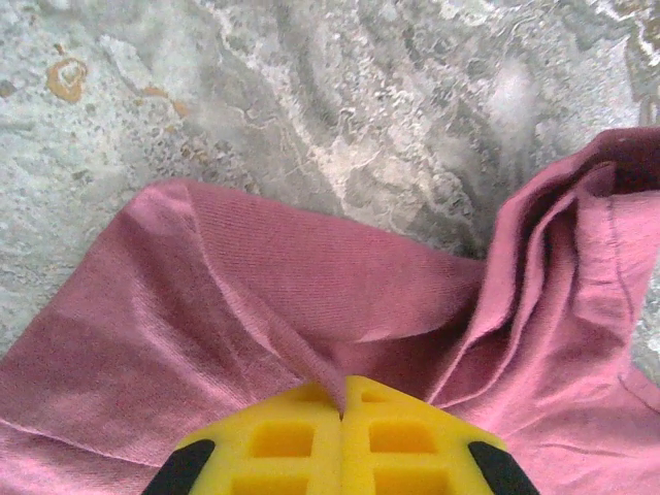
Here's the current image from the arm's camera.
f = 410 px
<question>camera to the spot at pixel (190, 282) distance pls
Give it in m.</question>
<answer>Close to 0.095 meters.</answer>
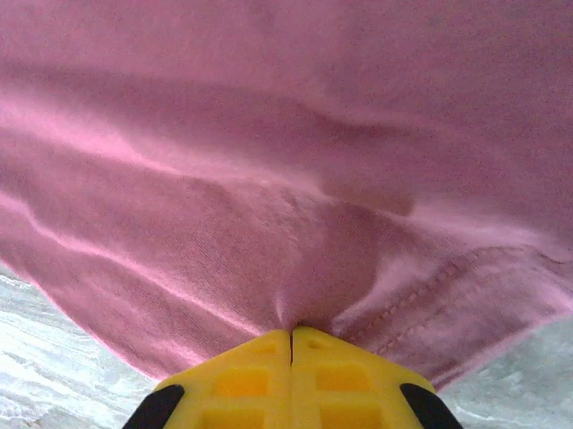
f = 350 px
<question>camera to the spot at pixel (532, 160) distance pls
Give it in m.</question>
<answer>Close to 0.069 meters.</answer>
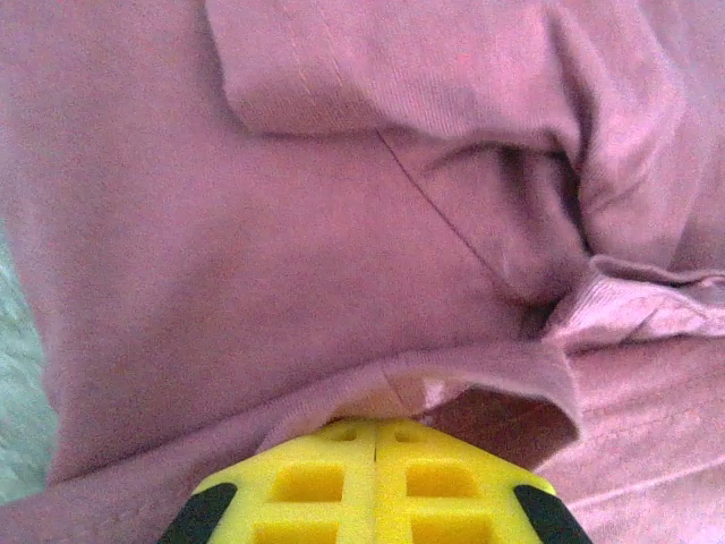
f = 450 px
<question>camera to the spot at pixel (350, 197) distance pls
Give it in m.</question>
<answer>Close to 0.096 meters.</answer>
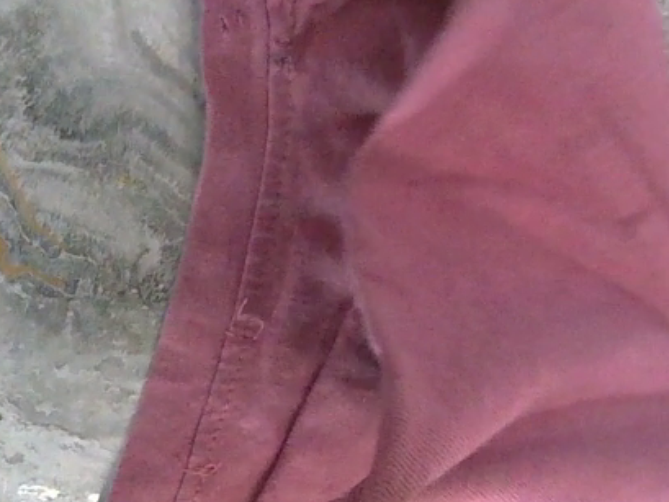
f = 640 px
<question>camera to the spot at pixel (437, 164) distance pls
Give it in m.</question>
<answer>Close to 0.149 meters.</answer>
